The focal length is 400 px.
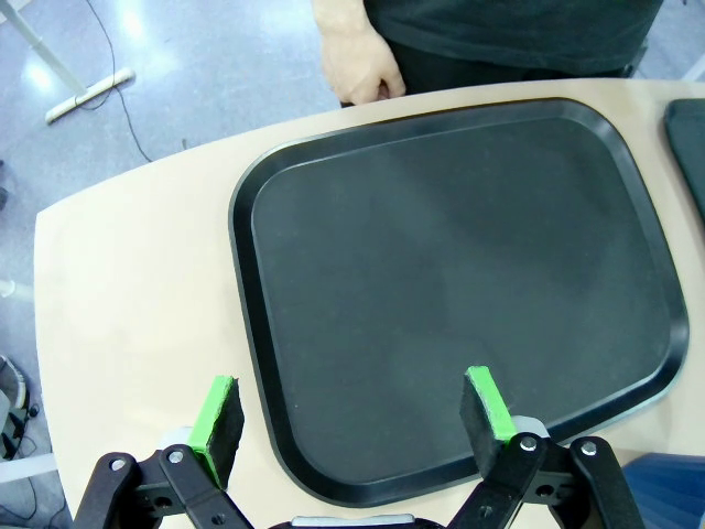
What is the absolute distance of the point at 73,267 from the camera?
11.30 inches

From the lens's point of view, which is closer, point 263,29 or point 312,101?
point 312,101

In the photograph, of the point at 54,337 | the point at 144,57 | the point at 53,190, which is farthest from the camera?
the point at 144,57

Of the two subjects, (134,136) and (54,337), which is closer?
(54,337)

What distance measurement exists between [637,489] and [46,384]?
0.478m

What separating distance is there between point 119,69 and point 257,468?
182.1 cm

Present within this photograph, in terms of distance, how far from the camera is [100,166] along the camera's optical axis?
1.283 meters

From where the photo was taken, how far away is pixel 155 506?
9.2 centimetres

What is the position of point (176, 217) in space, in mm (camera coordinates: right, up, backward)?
(-139, 42, -294)

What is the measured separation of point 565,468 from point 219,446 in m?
0.101

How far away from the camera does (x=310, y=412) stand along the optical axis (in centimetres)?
25.5

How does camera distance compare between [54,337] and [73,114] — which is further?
[73,114]

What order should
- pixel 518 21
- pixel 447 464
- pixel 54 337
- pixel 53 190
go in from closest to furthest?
pixel 447 464
pixel 54 337
pixel 518 21
pixel 53 190

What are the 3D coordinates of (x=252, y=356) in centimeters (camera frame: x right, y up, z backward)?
(-6.5, -5.6, -25.2)

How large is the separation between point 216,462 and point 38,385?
61.70 inches

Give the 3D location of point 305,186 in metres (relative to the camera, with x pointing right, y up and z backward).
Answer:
(-0.035, 0.063, -0.292)

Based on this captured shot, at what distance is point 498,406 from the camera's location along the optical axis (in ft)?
0.365

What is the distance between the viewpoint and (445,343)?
0.263 m

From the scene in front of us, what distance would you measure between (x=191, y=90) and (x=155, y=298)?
1.359m

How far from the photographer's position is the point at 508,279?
0.894 feet

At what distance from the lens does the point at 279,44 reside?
1.374m

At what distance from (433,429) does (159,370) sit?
0.201m

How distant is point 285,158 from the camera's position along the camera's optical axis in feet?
0.958
